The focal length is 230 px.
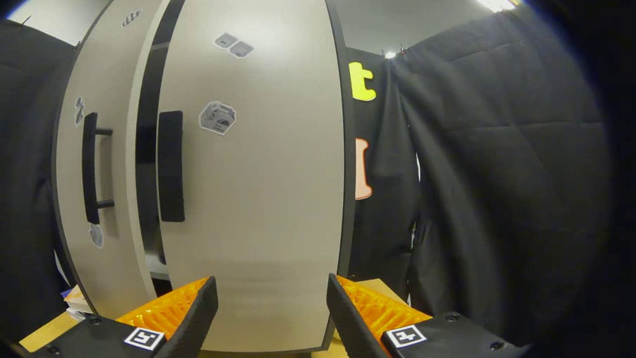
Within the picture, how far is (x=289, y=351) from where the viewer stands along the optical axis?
27.2 cm

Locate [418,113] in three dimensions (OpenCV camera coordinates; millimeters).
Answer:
(518, -365, 1012)

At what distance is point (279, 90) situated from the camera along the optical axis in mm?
249

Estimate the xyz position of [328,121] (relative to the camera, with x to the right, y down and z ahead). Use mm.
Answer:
(15, -79, 270)

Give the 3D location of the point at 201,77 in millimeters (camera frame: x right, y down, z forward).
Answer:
(-129, -139, 215)

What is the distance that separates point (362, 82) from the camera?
108.8 cm

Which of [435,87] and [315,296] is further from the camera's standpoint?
[435,87]

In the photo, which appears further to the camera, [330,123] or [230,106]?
[330,123]

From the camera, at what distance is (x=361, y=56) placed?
1.131 m

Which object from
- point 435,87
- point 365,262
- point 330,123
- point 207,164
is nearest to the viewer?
point 207,164

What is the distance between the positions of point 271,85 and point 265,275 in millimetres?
264

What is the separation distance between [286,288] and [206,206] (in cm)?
15.9

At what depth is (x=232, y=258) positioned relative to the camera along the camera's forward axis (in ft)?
0.783

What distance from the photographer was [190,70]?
21.0 cm

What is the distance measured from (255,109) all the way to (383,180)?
902 millimetres

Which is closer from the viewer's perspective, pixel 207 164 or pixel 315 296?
pixel 207 164

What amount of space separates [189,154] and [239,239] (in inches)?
4.91

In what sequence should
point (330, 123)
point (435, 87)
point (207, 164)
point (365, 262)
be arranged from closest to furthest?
point (207, 164), point (330, 123), point (435, 87), point (365, 262)

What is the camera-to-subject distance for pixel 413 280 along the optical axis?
36.48 inches

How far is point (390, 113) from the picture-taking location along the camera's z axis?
1.115 meters

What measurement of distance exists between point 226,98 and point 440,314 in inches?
43.81

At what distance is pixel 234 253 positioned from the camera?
0.785 ft

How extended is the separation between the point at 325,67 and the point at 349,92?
0.161 feet
